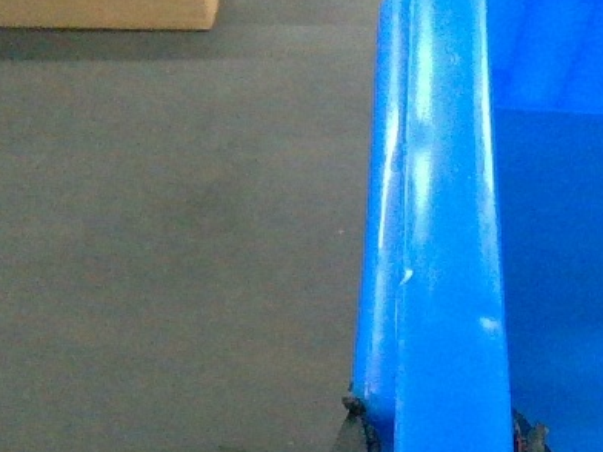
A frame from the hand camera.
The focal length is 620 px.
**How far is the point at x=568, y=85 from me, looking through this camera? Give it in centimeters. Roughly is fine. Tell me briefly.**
In camera coordinates, the point at x=568, y=85 has a depth of 27 cm.

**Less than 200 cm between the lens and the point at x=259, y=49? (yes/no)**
yes

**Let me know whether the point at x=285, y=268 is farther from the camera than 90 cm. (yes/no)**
no

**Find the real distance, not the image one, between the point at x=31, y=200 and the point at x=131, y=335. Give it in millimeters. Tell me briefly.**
The estimated distance from the point at x=131, y=335 to the point at x=31, y=200 is 222 mm.

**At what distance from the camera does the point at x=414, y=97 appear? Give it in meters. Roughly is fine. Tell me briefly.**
The range from the camera to the point at x=414, y=97 is 0.11 m.

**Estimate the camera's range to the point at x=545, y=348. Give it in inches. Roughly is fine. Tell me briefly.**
Measured from the camera, the point at x=545, y=348 is 10 in away.

